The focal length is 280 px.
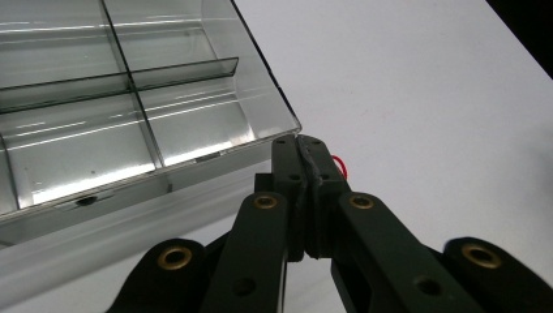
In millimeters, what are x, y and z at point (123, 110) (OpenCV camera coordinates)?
(-83, -25, 152)

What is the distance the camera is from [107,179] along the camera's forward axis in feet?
0.448

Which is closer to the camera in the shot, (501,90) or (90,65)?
(90,65)

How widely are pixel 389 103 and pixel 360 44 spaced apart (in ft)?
0.200

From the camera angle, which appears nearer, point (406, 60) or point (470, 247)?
point (470, 247)

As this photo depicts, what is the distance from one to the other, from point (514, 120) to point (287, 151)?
312mm

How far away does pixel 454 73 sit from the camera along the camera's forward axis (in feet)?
0.937

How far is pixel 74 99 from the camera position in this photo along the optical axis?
5.51 inches

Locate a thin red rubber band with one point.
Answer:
(338, 164)

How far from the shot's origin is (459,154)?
23.6cm

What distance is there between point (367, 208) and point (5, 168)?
152 mm

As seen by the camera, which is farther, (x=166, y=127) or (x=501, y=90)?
(x=501, y=90)

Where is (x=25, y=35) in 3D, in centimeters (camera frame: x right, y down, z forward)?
(-13.5, -6.5, 15.1)

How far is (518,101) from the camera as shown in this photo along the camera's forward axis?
0.310m

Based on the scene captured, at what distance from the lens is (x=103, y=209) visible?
12.0 centimetres

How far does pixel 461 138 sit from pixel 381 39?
115 millimetres

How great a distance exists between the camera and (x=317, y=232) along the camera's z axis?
0.082 meters

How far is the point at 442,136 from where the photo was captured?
0.781 ft
